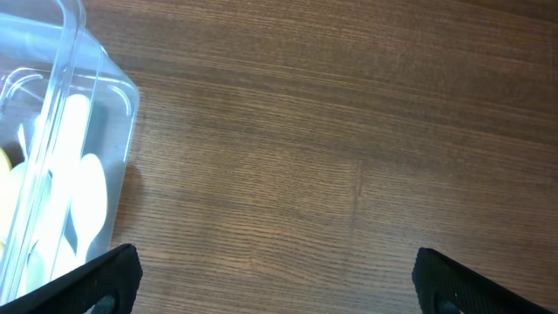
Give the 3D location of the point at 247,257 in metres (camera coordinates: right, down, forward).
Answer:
(-0.022, 0.078, 0.218)

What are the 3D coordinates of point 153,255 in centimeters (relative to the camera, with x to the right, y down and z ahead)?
(-9.3, 7.6, 21.5)

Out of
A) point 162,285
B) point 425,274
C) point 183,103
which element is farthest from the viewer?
point 183,103

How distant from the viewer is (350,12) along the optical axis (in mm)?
253

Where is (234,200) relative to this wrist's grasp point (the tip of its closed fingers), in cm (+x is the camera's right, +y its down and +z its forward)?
(-3.3, 0.0, 12.9)

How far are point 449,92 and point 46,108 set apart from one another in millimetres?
285

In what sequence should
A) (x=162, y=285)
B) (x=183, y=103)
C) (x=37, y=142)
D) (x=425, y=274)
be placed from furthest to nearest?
(x=183, y=103), (x=162, y=285), (x=37, y=142), (x=425, y=274)

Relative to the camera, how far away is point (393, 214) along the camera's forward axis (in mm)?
229

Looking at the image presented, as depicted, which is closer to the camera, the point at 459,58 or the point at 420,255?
the point at 420,255

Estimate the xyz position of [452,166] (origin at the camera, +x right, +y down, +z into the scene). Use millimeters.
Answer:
(149, 9, 237)

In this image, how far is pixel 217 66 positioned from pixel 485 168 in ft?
0.798

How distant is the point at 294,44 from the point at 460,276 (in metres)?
0.217

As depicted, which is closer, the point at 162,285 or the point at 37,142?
the point at 37,142

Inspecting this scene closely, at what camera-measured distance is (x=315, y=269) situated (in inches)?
8.63

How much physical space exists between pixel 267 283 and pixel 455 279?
0.544 feet

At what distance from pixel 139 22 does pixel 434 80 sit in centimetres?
26.1

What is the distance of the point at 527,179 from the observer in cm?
23.9

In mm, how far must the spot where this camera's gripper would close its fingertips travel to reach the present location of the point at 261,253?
131

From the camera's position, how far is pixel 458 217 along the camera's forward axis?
23.1cm

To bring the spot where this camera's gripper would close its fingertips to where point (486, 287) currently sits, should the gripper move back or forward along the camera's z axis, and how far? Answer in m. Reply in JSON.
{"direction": "back", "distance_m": 0.029}

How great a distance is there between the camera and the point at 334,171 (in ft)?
0.758

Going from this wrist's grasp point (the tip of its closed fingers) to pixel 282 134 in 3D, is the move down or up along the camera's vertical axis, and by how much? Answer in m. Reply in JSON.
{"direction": "up", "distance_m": 0.052}

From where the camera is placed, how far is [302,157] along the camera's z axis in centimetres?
23.1

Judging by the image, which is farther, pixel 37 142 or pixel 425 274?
pixel 37 142

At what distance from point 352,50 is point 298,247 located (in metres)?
0.174

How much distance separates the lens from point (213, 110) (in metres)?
0.233

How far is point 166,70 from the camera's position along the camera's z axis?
0.236m
